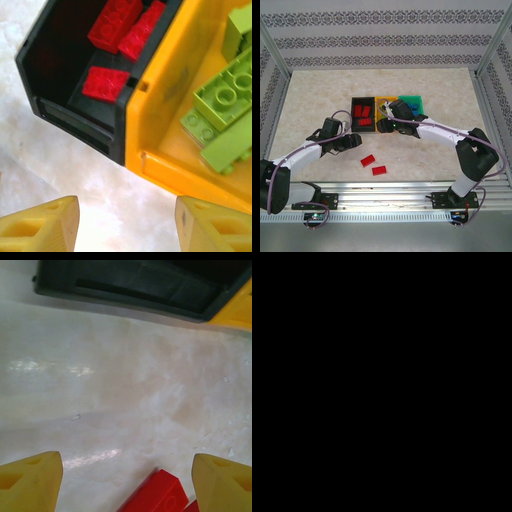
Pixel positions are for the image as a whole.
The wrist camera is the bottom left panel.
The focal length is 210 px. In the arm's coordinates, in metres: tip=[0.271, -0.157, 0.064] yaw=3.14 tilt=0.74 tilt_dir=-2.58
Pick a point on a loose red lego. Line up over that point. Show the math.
Loose red lego: pixel (158, 496)
Going straight down, the gripper lands at: (79, 434)
Error right in the image: about 0.055 m
Error up in the image: about -0.055 m
Image right, in the arm's axes = (cos(yaw), sin(yaw)) = (cos(3.14), sin(3.14)) = (-1.000, 0.002)
Image up, in the arm's axes = (-sin(yaw), cos(yaw)) = (-0.002, -1.000)
Move = error right * image right + error up * image up = 0.055 * (-1.000, 0.002) + (-0.055) * (-0.002, -1.000) = (-0.055, 0.055) m
Target = tip + move = (0.271, -0.157) + (-0.055, 0.055) = (0.216, -0.102) m
Distance to move = sqrt((-0.055)^2 + 0.055^2) = 0.078 m
Lined up to begin with (within 0.02 m)? 0.078 >= 0.02, so no
